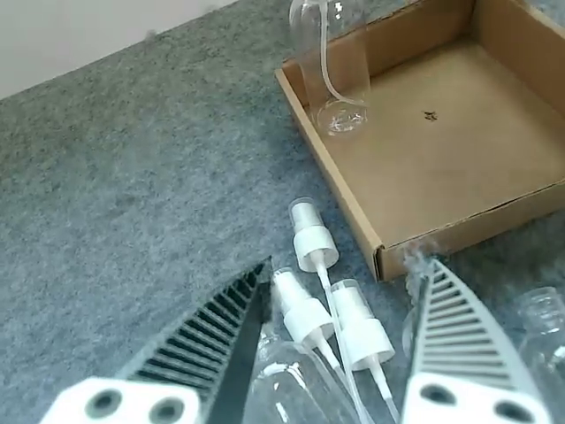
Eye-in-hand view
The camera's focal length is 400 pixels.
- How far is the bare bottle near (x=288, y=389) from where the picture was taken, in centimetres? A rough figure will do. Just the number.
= 20
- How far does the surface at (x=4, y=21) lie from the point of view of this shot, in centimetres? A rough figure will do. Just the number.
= 36
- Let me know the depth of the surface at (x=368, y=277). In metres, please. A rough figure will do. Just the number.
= 0.22
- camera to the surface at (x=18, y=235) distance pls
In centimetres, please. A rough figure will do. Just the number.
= 31
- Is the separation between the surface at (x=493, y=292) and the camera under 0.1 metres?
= Nope.
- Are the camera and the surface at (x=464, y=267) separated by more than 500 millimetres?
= Nope.
